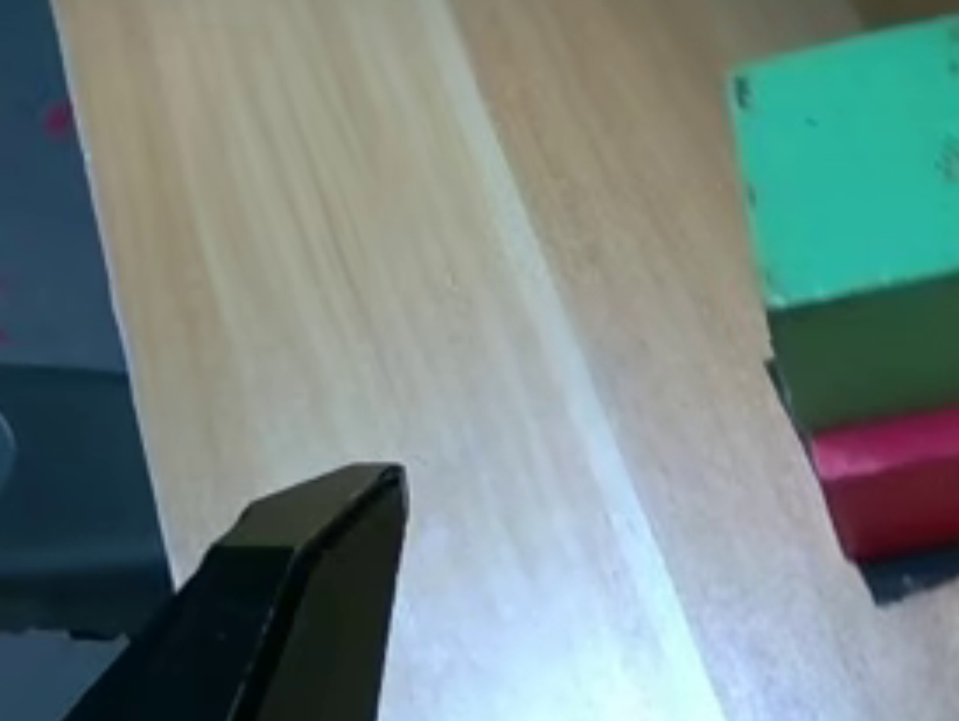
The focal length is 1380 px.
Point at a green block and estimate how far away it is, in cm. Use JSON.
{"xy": [915, 257], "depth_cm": 17.8}
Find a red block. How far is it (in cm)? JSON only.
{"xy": [936, 477], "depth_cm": 21.6}
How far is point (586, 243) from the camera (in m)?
0.286
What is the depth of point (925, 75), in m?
0.188
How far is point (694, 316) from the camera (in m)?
0.274
